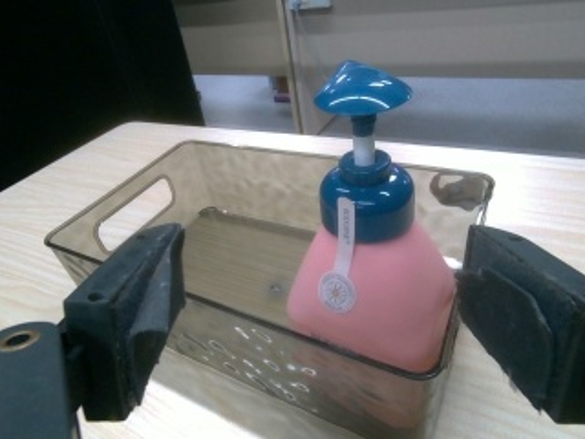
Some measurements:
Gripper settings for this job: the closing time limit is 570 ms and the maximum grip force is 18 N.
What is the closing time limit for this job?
570 ms
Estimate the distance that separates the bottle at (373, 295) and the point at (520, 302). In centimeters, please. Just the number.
8.4
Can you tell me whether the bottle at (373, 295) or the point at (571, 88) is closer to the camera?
bottle at (373, 295)
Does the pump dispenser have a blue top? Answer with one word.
Yes
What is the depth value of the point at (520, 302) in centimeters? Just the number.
7.8
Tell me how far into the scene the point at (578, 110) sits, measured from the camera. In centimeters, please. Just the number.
176.6
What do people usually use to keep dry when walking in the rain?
An umbrella or raincoat
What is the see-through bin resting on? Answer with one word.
Table
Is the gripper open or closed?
It is open
